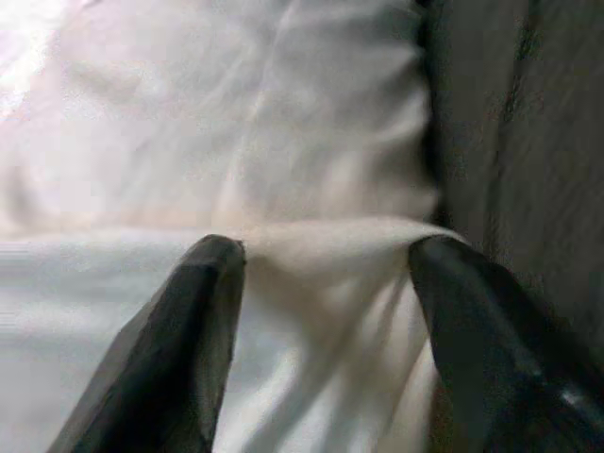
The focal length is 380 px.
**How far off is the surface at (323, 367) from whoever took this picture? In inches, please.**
4.7 in

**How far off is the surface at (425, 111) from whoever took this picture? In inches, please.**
7.7 in

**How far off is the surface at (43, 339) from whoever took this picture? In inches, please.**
4.5 in

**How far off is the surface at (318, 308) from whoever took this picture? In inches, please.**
4.5 in

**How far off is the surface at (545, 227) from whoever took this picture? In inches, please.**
3.4 in

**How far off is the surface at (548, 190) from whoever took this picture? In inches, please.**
3.5 in

